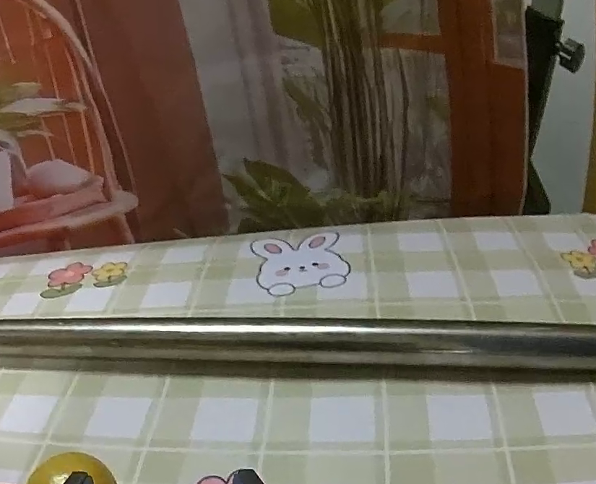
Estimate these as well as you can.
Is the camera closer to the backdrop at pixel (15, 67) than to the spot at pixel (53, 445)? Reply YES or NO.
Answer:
NO
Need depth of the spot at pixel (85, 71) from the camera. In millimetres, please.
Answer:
Roughly 574 millimetres from the viewpoint.
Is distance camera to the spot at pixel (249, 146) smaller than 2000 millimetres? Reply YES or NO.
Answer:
YES
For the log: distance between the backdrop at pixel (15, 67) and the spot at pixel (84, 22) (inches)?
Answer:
I'd say 4.0 inches.
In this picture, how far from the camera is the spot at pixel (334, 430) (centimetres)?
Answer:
27.6 centimetres from the camera.
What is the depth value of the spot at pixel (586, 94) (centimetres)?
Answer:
The spot at pixel (586, 94) sits about 79.4 centimetres away.
